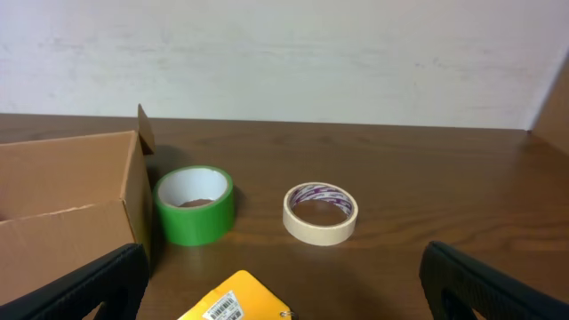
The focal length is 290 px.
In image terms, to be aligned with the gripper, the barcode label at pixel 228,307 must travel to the right.
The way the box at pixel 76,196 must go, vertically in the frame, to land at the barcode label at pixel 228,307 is down.
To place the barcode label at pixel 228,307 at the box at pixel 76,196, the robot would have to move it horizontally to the left in the image.
